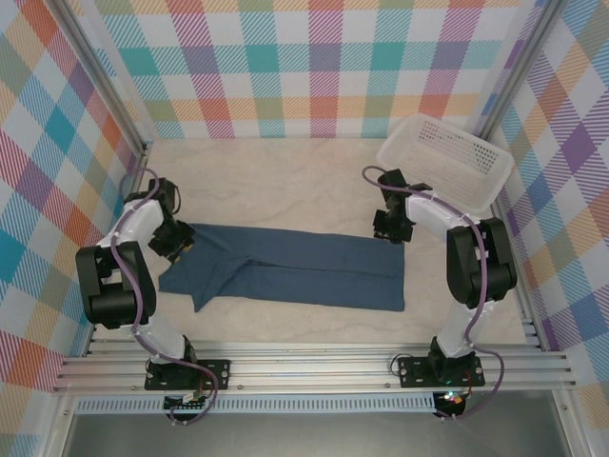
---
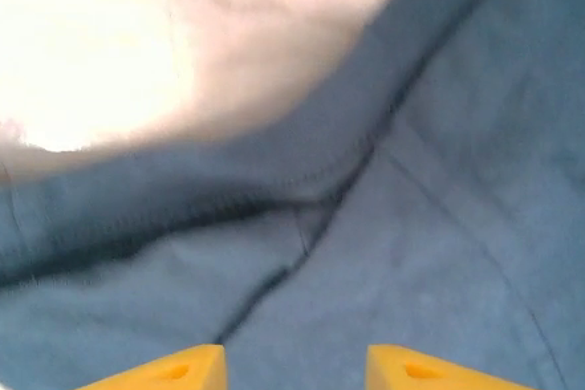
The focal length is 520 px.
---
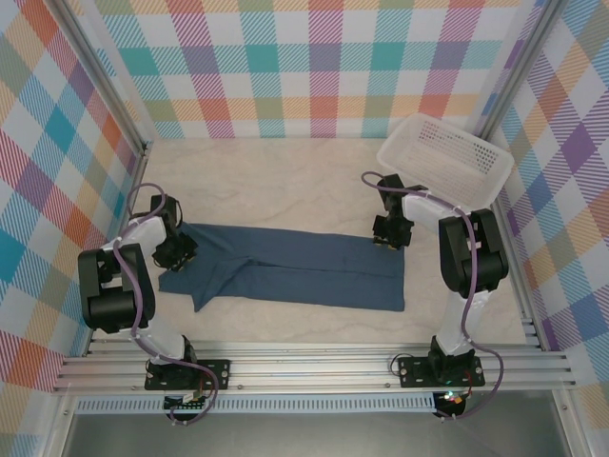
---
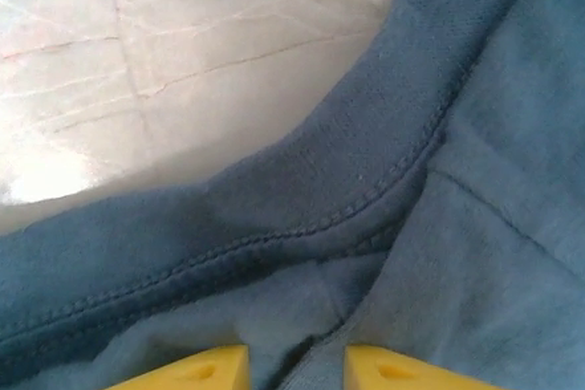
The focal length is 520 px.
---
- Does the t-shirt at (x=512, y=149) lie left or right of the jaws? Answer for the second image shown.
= right
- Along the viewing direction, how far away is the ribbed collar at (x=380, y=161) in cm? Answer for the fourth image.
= 8.6
